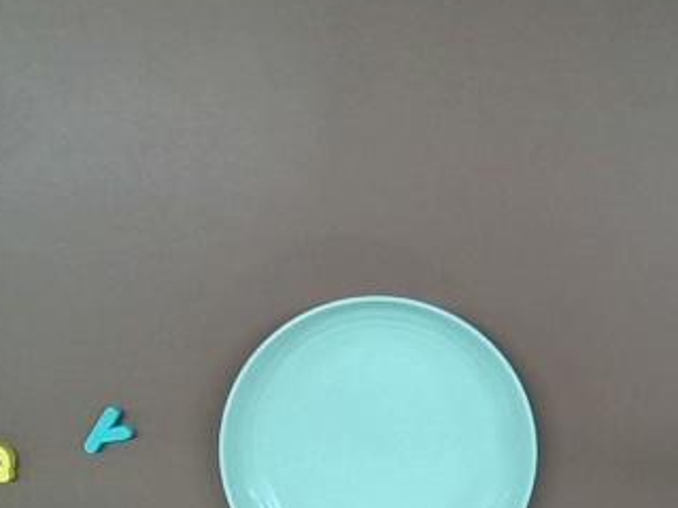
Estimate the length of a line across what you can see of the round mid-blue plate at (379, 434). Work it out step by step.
True span ≈ 19.8 cm
Edges: (219, 451), (536, 451)
Apparent span = 536 − 219 = 317 px
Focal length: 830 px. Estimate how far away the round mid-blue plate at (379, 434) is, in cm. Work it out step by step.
Depth = focal length × true span / apparent span = 830 × 19.8 / 317 = 51.8 cm
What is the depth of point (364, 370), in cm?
52.6
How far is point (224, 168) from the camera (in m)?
0.519
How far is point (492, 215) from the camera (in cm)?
51.7
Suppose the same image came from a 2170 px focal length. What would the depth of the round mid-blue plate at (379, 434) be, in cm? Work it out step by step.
Depth = focal length × true span / apparent span = 2170 × 19.8 / 317 = 135.5 cm
